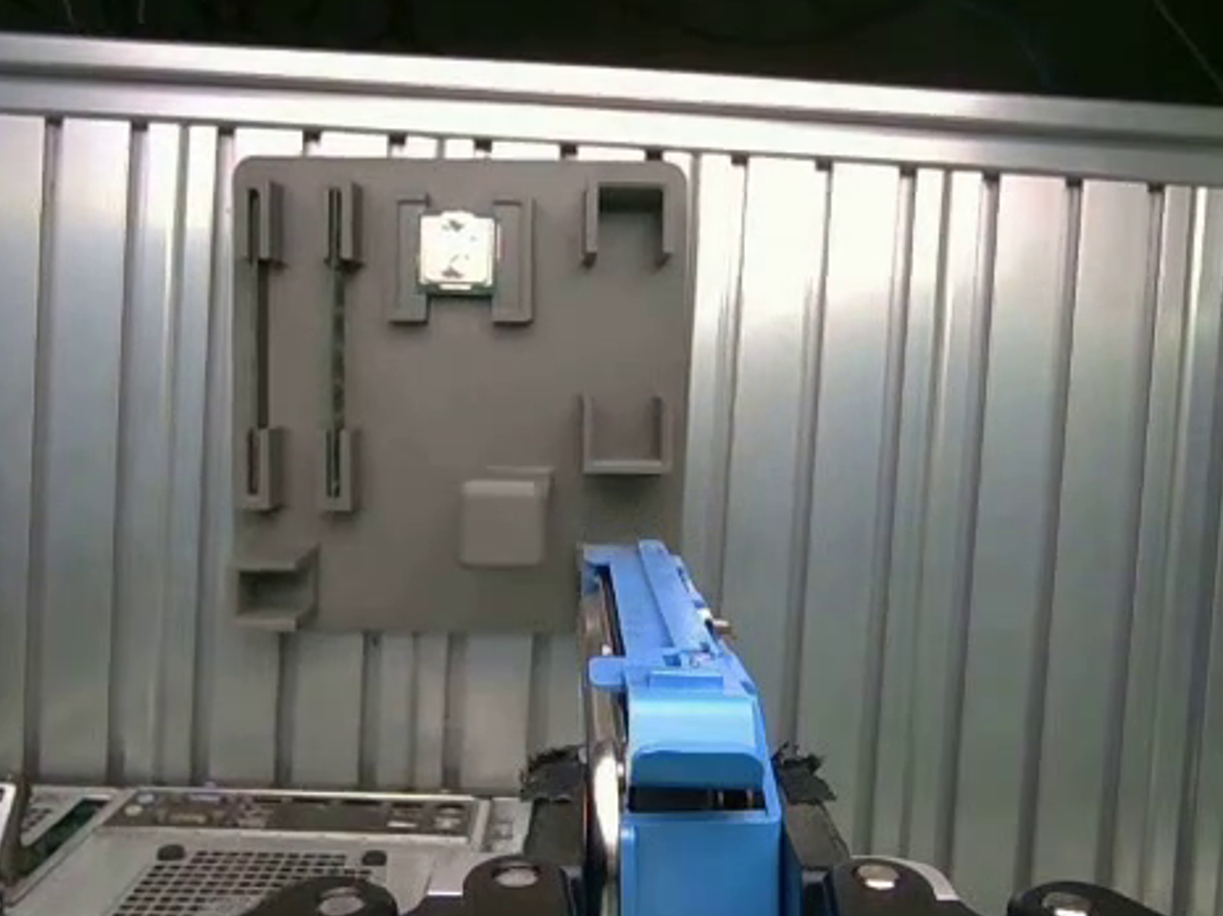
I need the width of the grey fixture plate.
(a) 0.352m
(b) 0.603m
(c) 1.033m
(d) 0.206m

(d)

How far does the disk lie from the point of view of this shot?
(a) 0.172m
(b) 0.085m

(a)

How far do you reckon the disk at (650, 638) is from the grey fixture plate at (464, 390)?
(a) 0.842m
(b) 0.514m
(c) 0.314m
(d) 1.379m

(c)

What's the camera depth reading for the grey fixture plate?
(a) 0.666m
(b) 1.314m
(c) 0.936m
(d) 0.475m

(d)

